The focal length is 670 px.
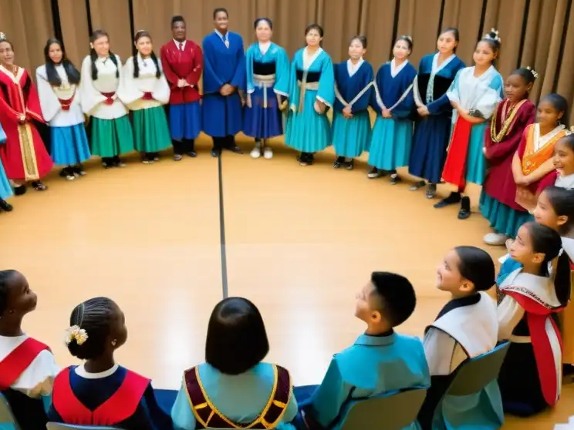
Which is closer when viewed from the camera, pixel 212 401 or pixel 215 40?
pixel 212 401

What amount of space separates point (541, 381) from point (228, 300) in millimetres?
1468

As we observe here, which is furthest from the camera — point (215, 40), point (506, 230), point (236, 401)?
point (215, 40)

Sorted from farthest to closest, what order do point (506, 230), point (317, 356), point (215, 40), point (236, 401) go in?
point (215, 40), point (506, 230), point (317, 356), point (236, 401)

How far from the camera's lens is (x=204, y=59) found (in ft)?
17.8

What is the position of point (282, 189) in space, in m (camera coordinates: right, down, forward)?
(-0.03, -0.20, 5.08)

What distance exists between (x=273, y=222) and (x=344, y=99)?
129 centimetres

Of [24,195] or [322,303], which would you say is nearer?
[322,303]

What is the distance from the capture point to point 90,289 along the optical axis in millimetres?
3667

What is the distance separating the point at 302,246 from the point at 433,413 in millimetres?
1801

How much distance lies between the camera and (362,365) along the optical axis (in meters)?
2.22

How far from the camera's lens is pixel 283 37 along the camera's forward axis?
24.0 feet

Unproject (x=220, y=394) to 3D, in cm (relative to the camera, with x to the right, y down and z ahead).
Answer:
(-21, 56, 208)

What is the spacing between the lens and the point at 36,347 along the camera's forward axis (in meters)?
2.29

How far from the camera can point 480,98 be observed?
4.32 metres

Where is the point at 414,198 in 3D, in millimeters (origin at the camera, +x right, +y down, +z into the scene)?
(925, -122, 4961)

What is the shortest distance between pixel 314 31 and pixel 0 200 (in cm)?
260

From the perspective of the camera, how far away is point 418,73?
15.6 feet

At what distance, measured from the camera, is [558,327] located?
9.42 ft

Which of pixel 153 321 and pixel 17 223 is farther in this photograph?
pixel 17 223

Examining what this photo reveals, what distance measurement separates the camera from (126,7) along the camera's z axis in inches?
274

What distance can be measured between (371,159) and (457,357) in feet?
9.66

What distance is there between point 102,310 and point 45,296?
1.73m
